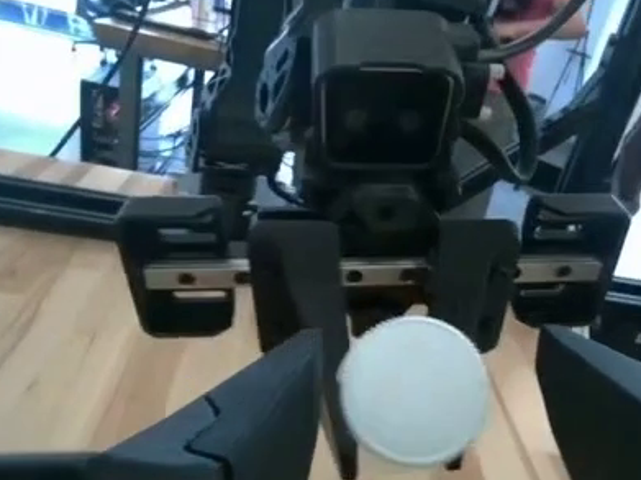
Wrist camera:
[request] What's the camera's distance to the spot at [159, 205] (cm)?
[reply] 18.8
[request] what depth is the spot at [110, 199] at
(in cm)
[reply] 59.2
[request] Of the spot at [554, 226] and the spot at [86, 104], which lies nearer to the camera?
[reply] spot at [554, 226]
[request] What's the z-distance of the spot at [366, 367] from the camera (cm)?
[reply] 11.5
